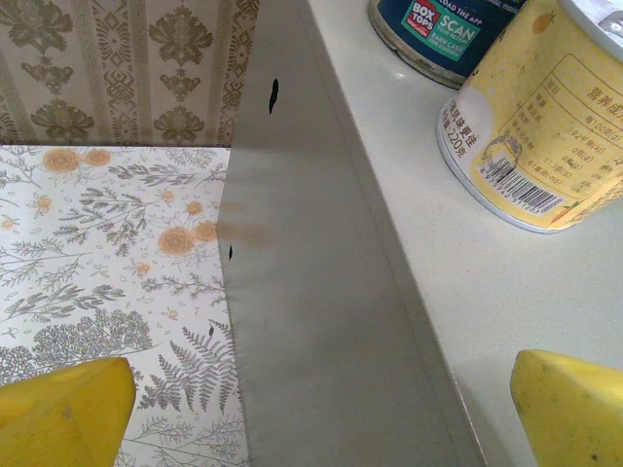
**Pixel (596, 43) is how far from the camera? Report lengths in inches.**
around 4.0 inches

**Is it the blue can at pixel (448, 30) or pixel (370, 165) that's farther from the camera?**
the blue can at pixel (448, 30)

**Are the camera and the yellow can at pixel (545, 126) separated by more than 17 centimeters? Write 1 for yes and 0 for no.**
0

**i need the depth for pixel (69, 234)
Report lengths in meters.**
around 0.436 meters

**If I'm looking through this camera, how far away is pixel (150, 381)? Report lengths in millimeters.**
around 386 millimeters

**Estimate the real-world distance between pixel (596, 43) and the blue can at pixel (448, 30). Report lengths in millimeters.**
around 71 millimeters

